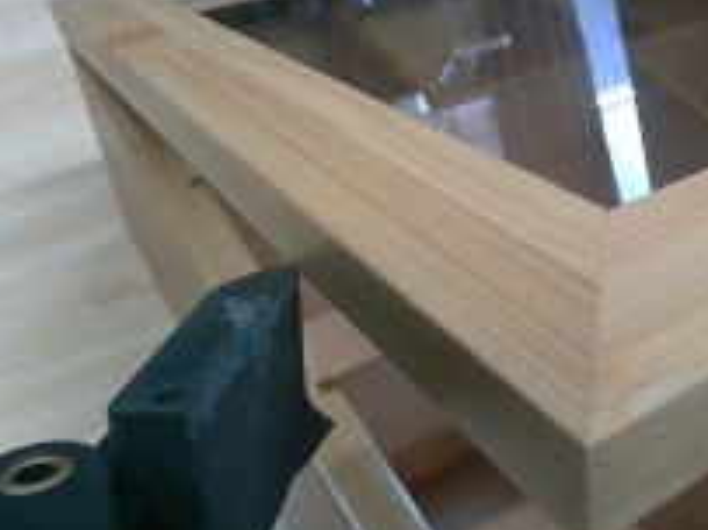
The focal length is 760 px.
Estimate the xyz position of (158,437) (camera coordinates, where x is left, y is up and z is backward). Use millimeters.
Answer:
(17, -16, -71)

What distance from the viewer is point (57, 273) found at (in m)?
0.275

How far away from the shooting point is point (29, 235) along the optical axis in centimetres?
28.9

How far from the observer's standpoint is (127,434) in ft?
0.237

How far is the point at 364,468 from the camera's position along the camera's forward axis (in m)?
0.118

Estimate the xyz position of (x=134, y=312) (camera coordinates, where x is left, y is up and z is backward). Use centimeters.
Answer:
(7.1, -1.6, -26.2)

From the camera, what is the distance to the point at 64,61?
36.8 cm

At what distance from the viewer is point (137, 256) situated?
11.01 inches

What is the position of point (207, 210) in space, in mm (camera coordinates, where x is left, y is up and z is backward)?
(34, 13, -186)

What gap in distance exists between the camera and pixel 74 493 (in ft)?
0.218

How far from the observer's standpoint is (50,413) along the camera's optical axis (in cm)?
23.5

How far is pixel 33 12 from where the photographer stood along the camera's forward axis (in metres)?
0.399
